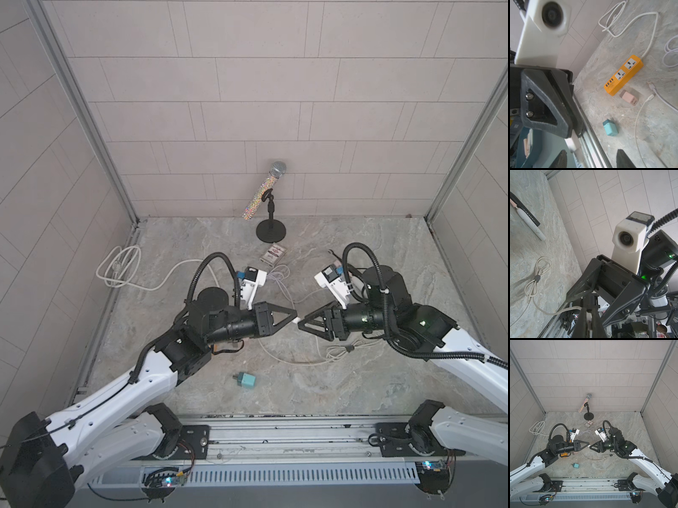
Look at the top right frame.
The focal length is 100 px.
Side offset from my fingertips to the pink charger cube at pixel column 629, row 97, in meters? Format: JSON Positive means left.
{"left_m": -0.116}
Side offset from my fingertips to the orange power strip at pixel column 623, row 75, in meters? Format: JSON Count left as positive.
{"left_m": -0.117}
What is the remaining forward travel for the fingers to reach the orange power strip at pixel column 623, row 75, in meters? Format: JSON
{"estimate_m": 0.308}
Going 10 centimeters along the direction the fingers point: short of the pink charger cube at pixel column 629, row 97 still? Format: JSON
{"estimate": true}
